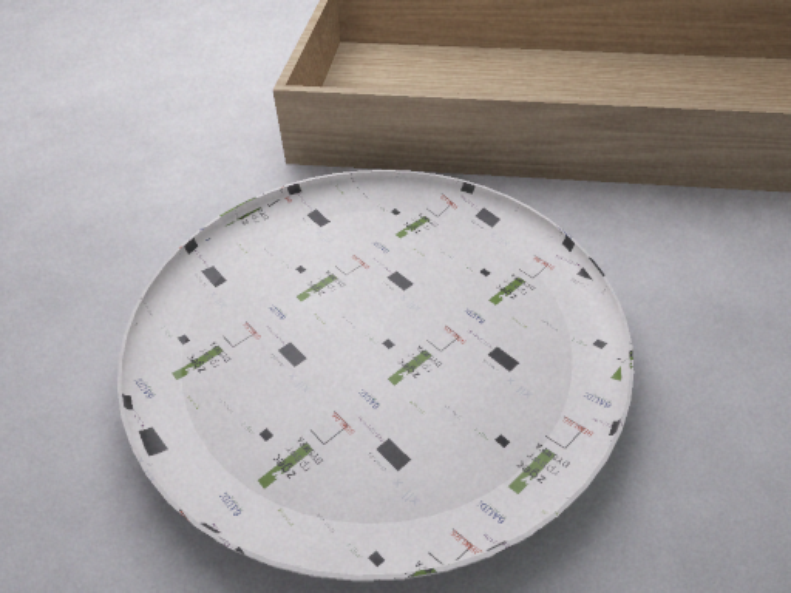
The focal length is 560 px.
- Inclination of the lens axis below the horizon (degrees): 48
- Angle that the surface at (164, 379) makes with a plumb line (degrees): 75
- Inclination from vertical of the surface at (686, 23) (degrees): 0
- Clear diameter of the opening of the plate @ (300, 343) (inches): 9
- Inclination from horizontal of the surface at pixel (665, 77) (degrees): 0
